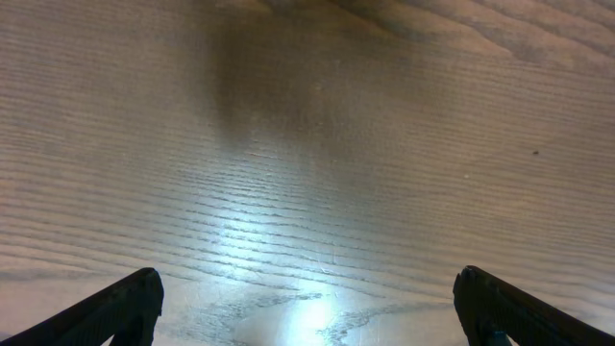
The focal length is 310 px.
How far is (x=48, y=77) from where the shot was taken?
7.29 inches

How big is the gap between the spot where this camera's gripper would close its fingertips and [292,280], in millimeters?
136

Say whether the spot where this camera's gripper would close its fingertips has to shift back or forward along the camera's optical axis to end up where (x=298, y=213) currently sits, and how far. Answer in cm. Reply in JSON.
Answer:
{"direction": "forward", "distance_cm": 12.0}

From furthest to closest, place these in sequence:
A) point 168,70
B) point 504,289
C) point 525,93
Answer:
point 525,93 > point 168,70 > point 504,289

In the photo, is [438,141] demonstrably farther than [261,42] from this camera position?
Yes

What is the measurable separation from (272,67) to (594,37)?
220 mm

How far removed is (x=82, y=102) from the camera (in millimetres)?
189

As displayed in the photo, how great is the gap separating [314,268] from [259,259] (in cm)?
4.0

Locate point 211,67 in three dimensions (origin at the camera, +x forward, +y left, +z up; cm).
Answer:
(19.3, 6.0, 6.5)

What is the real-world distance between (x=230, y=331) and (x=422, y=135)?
0.196 m

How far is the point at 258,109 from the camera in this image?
200 millimetres

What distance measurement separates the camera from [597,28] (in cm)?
21.0

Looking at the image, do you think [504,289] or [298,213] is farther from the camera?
[298,213]

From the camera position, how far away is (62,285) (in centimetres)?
20.9

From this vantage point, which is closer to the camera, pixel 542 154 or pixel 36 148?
pixel 36 148

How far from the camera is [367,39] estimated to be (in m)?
0.198

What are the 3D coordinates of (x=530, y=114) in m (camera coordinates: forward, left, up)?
(0.217, -0.156, 0.041)

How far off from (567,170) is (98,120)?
32.5 cm

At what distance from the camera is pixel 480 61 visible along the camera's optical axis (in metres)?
0.207

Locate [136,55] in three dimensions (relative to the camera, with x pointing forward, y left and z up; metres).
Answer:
(0.187, 0.105, 0.072)

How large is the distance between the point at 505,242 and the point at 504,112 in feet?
0.318

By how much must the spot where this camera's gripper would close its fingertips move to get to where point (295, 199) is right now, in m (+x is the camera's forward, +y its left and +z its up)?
(0.118, 0.009, 0.016)

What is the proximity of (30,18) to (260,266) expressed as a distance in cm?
20.5

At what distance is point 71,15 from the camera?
0.180m

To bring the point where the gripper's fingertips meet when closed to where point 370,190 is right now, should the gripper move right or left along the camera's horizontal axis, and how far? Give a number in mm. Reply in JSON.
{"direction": "right", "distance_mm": 43}

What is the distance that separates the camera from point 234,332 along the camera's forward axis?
0.745 ft

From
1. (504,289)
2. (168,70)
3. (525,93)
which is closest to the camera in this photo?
(504,289)
